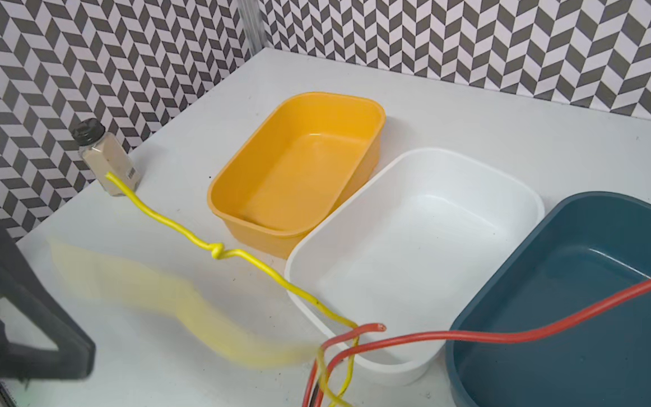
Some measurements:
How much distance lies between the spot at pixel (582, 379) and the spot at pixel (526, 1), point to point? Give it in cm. 45.4
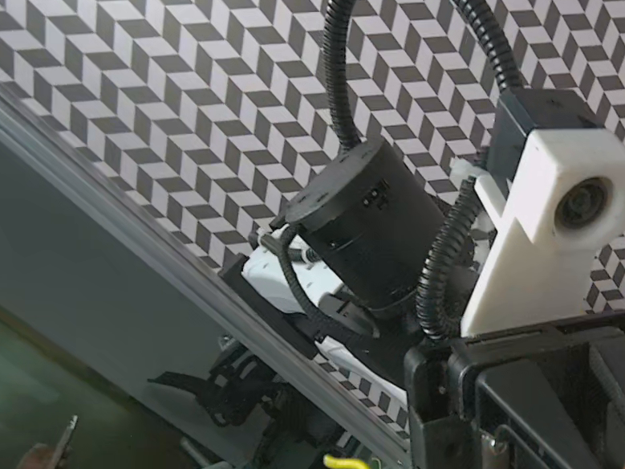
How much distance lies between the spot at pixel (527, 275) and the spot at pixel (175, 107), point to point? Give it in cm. 61.9
